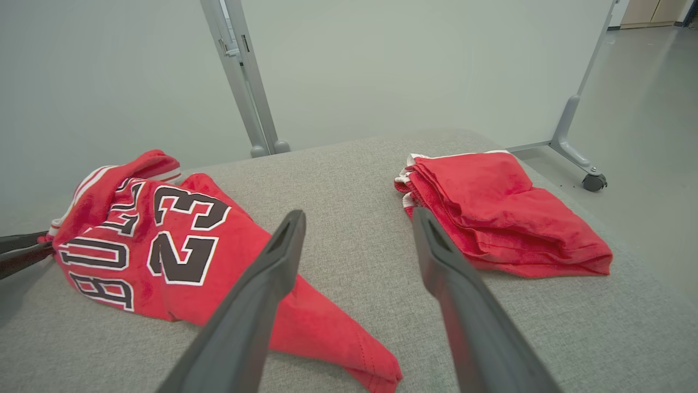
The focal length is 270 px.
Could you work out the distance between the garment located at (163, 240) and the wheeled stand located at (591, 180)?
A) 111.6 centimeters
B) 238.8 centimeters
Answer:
A
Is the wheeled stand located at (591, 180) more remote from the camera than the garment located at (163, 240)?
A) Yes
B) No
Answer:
A
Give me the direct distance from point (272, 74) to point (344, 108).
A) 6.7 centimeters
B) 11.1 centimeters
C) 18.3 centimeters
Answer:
C
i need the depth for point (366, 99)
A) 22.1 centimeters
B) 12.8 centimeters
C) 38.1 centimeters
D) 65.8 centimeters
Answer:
D
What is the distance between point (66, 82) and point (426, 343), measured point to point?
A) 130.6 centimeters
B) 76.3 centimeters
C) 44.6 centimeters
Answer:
B
